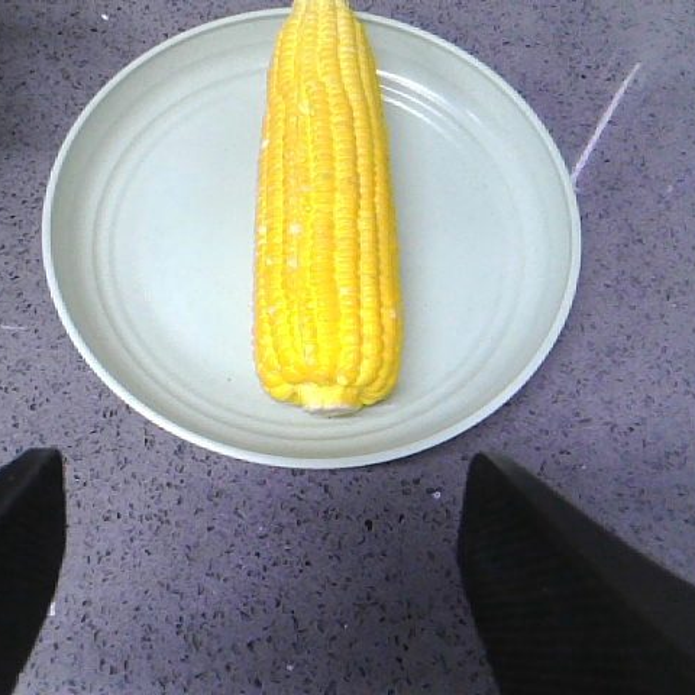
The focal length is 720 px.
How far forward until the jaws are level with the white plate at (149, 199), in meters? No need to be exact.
0.18

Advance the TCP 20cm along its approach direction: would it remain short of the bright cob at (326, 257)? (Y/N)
N

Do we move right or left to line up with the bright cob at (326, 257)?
right

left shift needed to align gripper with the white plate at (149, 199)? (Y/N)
Y

